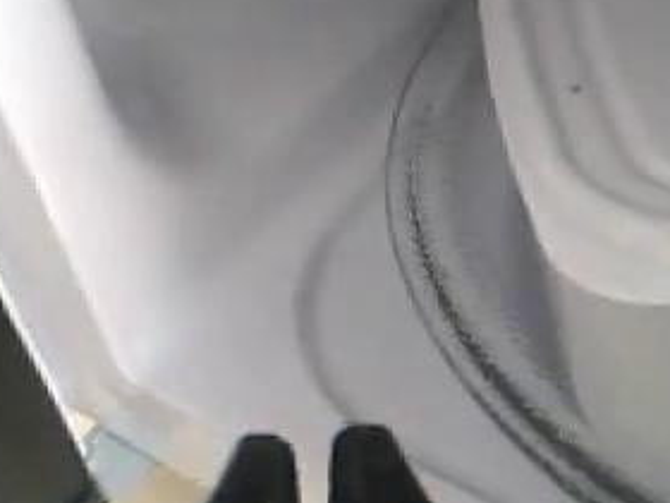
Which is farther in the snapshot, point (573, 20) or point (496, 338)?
point (496, 338)

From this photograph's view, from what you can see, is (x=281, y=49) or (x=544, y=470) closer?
(x=544, y=470)

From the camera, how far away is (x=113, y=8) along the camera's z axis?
9.39 inches

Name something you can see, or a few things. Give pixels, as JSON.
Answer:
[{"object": "glass turntable", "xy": [501, 372]}]

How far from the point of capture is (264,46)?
0.281 m

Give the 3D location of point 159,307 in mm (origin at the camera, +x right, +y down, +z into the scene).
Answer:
(-39, 12, 259)

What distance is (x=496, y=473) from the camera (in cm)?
22.1

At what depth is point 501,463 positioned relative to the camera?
0.222 meters

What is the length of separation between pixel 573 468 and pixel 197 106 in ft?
0.371

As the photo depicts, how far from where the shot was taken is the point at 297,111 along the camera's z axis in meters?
0.286

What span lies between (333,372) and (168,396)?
36 mm

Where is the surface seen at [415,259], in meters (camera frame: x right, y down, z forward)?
(0.017, 0.002, 0.252)

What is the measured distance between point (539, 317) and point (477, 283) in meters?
0.015

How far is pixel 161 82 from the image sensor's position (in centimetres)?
25.3

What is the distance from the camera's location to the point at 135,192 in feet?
0.814

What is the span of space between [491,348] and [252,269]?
0.061m

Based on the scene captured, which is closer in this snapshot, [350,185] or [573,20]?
[573,20]

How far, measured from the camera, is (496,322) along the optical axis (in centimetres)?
23.6
